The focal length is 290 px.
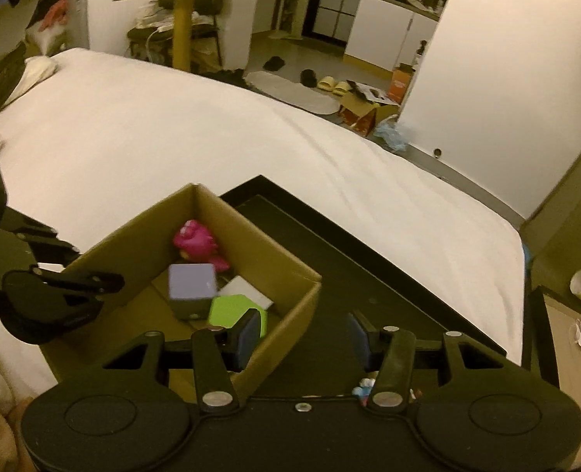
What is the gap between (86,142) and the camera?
448 millimetres

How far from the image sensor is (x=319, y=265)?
0.364m

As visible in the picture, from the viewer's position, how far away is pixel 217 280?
0.995ft

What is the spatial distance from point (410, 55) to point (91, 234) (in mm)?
2577

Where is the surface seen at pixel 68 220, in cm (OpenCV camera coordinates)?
(-33.1, -2.6, 33.3)

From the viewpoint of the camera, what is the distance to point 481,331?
29.2 centimetres

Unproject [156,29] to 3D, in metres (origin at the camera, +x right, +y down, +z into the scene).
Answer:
(-0.734, -1.110, 1.121)

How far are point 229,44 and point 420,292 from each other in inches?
72.28

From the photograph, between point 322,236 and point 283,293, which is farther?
point 322,236

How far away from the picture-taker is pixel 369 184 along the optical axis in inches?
18.90

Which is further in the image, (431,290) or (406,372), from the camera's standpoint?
(431,290)

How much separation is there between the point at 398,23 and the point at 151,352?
2.688 metres

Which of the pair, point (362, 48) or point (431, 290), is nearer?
point (431, 290)

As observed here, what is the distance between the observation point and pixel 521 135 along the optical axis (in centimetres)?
99.1

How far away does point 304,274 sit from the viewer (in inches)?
9.37

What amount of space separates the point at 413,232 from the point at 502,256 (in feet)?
0.640

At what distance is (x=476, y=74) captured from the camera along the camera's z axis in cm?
95.7

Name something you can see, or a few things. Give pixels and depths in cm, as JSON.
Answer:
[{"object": "green container", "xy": [229, 310], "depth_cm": 23.3}, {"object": "black tray", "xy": [373, 262], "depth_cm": 35.7}]
